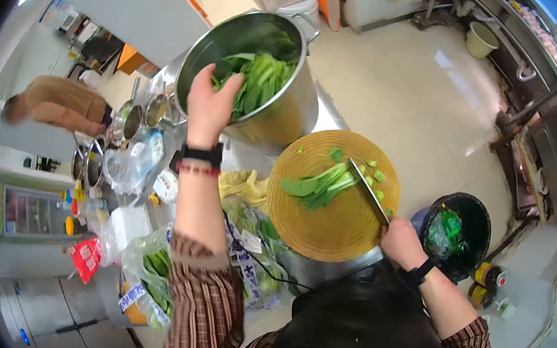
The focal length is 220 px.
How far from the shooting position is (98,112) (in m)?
1.129

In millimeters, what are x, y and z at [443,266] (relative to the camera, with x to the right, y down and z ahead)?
(796, 448, 740)

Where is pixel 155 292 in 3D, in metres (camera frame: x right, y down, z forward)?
(-0.367, 0.340, 0.480)

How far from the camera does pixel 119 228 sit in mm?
637

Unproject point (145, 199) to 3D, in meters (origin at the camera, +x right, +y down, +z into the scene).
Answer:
(-0.596, 0.109, 0.821)

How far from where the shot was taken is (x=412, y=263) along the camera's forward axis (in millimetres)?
318

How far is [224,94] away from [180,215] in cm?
18.7

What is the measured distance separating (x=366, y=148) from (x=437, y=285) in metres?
0.381

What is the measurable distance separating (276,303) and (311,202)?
28.8 cm

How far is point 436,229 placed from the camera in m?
0.907

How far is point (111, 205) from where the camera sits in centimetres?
95.1

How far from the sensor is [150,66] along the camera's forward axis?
59.02 inches

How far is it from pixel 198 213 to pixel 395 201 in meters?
0.459

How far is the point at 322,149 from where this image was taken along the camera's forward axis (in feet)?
1.816

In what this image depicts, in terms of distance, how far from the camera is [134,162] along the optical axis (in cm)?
65.4

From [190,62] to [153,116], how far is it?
19.74 inches

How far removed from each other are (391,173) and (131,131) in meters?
1.147

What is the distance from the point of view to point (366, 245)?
1.619ft
